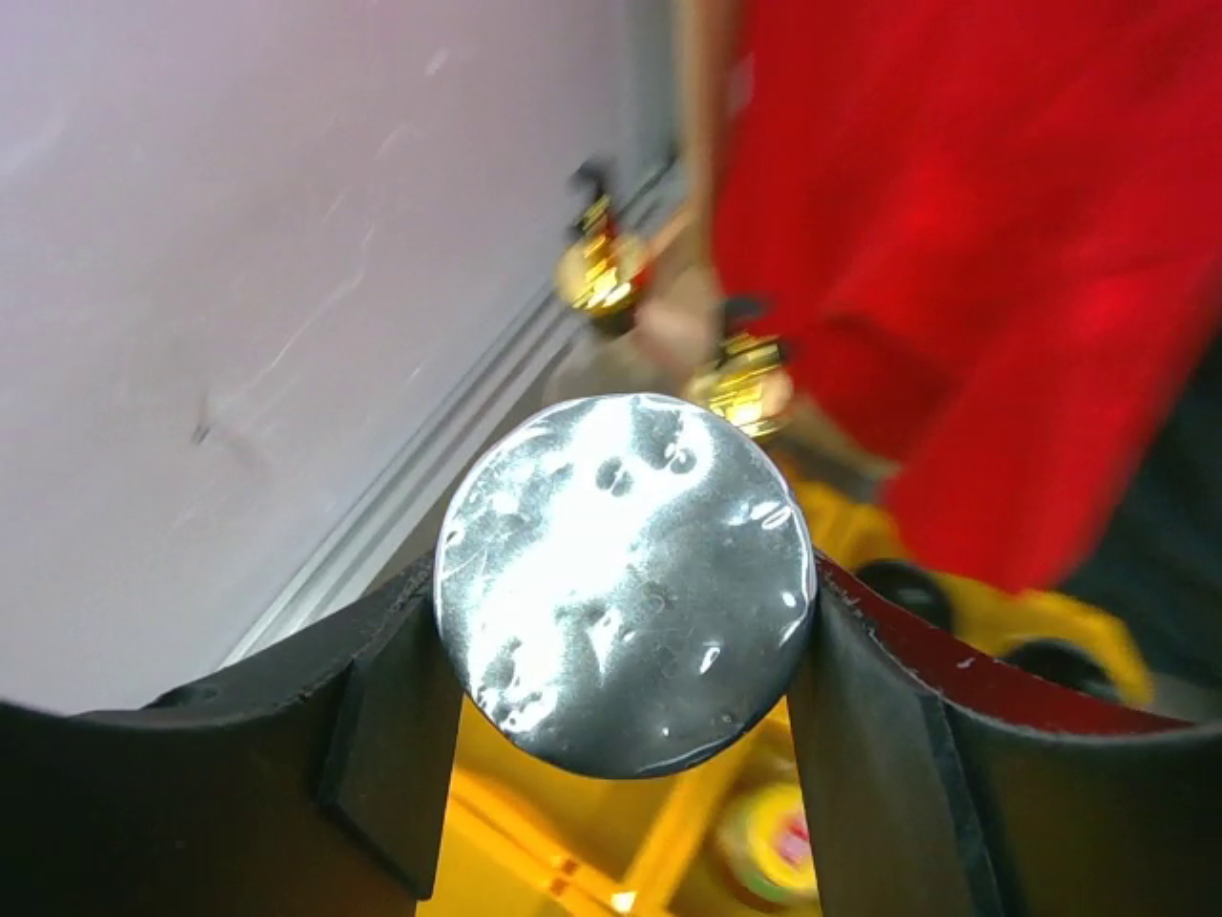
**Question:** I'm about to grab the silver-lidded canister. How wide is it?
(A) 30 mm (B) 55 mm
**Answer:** B

